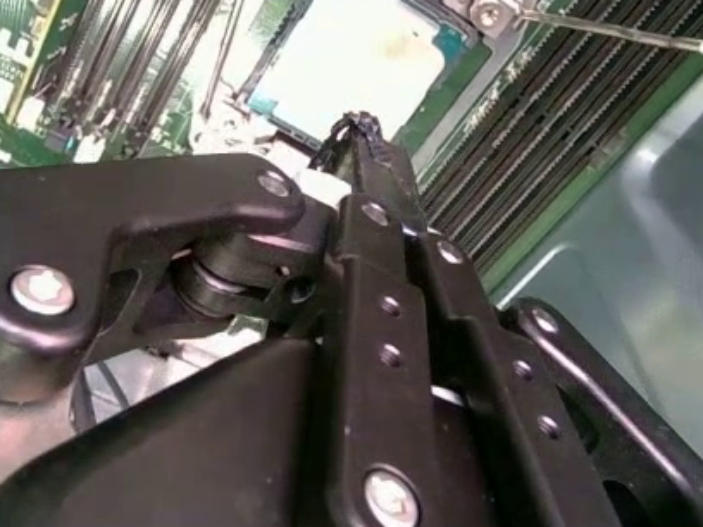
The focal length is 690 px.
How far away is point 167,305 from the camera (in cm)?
11.2

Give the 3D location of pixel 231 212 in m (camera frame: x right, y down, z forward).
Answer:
(-0.018, -0.008, 0.104)

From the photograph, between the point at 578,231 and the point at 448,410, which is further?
the point at 578,231

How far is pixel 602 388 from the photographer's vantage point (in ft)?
0.377

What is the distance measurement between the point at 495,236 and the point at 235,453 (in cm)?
18.4

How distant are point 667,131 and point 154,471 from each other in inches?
8.02

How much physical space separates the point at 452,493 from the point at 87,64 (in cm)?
17.4

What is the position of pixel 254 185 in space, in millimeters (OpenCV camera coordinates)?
(-16, -13, 112)

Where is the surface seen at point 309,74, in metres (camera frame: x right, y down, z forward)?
(-0.013, -0.056, 0.200)

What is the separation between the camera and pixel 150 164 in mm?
102

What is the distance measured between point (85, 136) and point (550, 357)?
153 mm

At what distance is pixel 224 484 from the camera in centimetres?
6.7

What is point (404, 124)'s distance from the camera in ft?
0.708

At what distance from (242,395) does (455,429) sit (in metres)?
0.031

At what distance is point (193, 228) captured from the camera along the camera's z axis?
9.9cm

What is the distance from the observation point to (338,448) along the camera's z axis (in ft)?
0.225

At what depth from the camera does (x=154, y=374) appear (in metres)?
0.303

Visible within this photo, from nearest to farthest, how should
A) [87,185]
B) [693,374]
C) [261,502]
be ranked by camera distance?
[261,502] → [87,185] → [693,374]

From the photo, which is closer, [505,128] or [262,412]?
[262,412]

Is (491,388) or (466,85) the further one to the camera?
(466,85)

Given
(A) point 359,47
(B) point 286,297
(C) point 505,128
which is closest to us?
(B) point 286,297

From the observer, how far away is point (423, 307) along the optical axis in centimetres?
10.2

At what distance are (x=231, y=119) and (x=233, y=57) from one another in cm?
1.9
